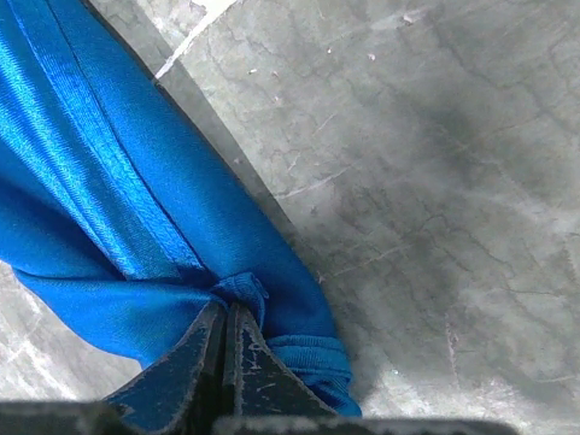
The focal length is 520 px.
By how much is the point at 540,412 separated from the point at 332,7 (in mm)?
105

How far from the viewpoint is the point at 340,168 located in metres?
0.129

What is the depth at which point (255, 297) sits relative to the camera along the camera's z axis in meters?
0.137

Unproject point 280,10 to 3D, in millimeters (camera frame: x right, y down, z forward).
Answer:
(-3, -49, 125)

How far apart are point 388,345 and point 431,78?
0.067 metres

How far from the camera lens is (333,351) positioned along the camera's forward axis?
0.459 feet

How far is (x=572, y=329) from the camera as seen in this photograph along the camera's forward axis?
4.51 inches

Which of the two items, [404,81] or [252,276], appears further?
[252,276]

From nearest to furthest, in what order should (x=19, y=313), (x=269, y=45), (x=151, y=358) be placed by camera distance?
(x=269, y=45), (x=151, y=358), (x=19, y=313)

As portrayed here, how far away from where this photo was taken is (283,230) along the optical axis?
0.143 metres

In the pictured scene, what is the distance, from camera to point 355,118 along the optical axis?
0.406 ft

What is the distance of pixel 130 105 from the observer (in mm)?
141

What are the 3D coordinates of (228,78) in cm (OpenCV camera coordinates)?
(-1.6, -3.6, 13.7)

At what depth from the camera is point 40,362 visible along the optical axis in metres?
0.229

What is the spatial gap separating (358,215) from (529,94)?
0.148 ft

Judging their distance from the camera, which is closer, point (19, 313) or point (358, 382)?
point (358, 382)

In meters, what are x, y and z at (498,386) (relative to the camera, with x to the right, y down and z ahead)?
(0.050, 0.041, 0.126)

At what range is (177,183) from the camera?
0.139m

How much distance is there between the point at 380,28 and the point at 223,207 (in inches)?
2.28

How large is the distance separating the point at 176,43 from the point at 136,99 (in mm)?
18

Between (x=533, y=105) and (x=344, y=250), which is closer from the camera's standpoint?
(x=533, y=105)

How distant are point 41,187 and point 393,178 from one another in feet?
0.373

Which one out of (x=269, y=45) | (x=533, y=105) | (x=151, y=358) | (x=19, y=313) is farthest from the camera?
(x=19, y=313)
